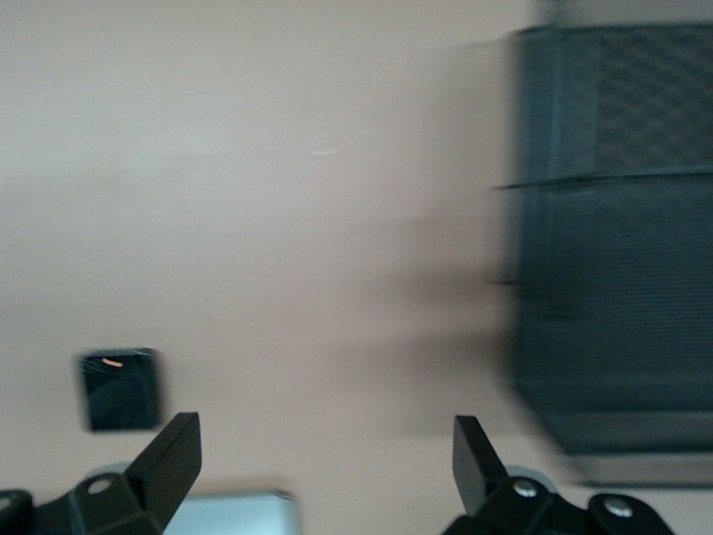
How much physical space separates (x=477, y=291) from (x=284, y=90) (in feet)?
0.84

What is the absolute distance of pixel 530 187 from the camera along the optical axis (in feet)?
1.28

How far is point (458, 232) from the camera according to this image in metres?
0.40

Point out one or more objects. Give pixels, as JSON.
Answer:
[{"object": "black wire-mesh tray", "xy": [613, 279]}]

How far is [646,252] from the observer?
396mm

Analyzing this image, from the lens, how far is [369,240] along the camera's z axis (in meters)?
0.40

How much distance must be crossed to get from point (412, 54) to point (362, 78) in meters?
0.05

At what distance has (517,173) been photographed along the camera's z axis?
15.42 inches

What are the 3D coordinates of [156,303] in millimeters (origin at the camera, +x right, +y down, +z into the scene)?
(-196, 33, 414)

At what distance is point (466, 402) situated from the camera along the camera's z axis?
1.394ft

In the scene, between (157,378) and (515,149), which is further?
(157,378)

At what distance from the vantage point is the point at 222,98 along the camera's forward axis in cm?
38.6

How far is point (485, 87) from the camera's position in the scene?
0.38m

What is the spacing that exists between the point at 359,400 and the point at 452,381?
0.308 feet

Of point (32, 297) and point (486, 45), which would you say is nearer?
point (486, 45)

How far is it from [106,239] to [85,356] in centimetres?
11.8

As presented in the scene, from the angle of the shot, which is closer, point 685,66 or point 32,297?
point 685,66

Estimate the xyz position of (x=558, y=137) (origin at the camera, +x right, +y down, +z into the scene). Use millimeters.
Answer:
(179, -118, 385)
